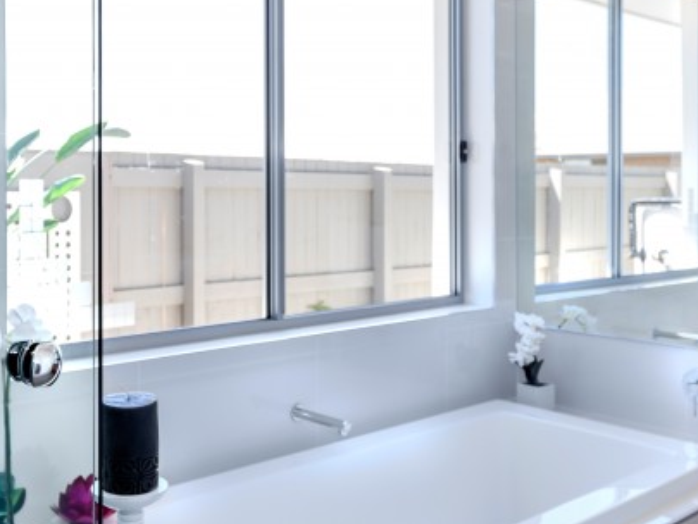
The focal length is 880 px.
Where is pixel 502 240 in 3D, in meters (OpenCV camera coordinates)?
(0.55, -0.08, 3.27)

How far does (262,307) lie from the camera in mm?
2709

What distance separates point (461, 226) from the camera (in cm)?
329

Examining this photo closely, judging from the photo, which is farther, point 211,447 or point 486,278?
point 486,278

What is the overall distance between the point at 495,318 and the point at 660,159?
78 centimetres

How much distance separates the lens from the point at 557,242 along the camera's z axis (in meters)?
3.27

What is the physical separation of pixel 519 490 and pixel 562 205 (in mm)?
1021

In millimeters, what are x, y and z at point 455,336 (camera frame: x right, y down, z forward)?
(357, 253, 3104)

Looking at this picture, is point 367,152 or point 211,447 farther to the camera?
point 367,152

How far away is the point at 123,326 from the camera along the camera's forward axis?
240cm

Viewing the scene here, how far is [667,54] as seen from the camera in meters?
2.98

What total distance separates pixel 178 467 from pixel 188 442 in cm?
7

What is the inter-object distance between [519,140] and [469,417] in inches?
40.8

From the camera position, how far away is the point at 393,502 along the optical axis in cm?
262

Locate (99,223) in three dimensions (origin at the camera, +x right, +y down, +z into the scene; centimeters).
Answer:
(-34, -5, 116)

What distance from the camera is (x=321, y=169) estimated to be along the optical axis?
302 cm

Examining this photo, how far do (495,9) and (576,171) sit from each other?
0.65m

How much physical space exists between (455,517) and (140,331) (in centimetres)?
113

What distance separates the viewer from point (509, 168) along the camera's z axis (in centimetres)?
329

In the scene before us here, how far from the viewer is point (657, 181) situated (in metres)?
3.08

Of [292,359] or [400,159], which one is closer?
[292,359]
